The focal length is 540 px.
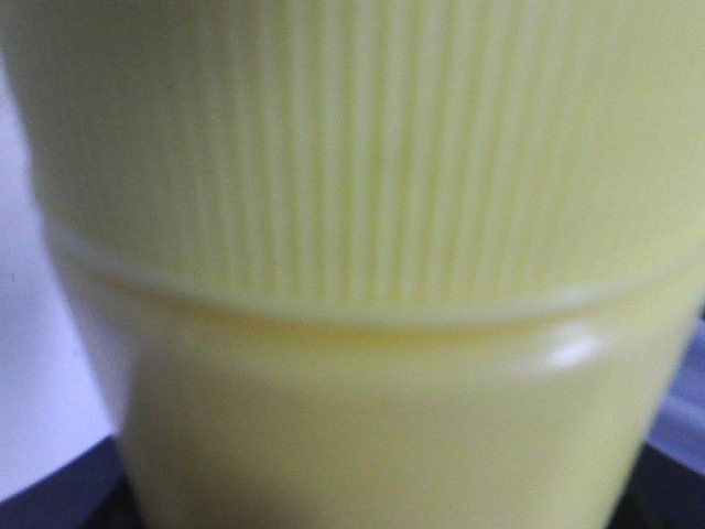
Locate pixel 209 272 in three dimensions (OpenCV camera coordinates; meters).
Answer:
(-0.013, 0.002, 0.049)

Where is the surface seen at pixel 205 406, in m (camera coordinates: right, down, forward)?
(-0.012, 0.013, 0.046)

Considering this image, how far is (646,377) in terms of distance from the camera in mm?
61

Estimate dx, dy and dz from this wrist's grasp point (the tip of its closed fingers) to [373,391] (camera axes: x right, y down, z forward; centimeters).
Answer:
(-0.1, -2.1, -7.3)

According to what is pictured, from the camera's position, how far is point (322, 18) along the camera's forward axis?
41mm

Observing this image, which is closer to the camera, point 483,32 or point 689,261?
point 483,32

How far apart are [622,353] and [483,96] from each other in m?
0.031

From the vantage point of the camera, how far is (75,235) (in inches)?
2.13

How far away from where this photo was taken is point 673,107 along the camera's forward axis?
48 mm

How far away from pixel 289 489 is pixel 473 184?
0.029 m

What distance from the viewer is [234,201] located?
0.046 metres

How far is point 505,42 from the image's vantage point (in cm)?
4.2

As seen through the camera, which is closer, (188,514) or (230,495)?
(230,495)

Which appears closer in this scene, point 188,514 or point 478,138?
point 478,138

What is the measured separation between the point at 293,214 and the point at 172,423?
2.1cm

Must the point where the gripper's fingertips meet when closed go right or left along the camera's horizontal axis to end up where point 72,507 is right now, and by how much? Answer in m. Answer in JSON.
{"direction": "left", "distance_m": 0.031}

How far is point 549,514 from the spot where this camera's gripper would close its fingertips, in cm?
5.5

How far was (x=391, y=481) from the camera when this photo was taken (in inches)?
1.70

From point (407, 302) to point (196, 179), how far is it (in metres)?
0.021

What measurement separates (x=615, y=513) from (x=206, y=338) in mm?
48

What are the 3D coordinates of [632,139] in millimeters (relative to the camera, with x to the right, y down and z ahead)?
(25, -10, 49)

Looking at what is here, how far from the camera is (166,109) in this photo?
0.044 meters

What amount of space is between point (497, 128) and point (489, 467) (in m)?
0.038

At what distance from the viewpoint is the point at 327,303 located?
0.158 feet
